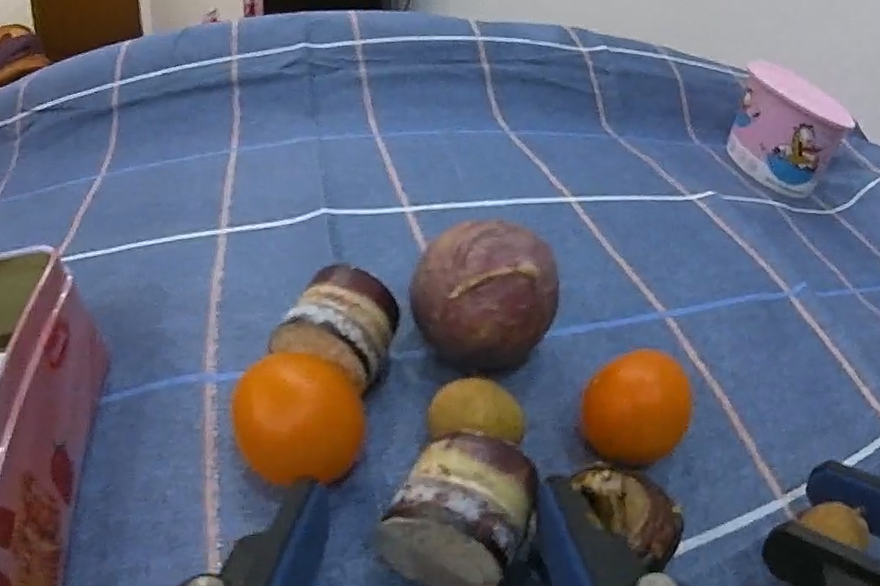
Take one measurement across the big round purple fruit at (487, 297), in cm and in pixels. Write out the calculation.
True span ≈ 4.6 cm
Opposite edges: (409, 297), (559, 297)
Span in pixels = 559 − 409 = 150 px
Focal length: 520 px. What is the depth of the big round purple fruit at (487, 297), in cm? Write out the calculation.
Depth = focal length × true span ÷ span in pixels = 520 × 4.6 ÷ 150 = 15.9 cm
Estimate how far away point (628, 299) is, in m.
0.208
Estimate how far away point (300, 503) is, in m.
0.100
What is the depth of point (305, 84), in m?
0.307
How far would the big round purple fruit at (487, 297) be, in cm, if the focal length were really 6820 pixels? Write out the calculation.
Depth = focal length × true span ÷ span in pixels = 6820 × 4.6 ÷ 150 = 209.1 cm
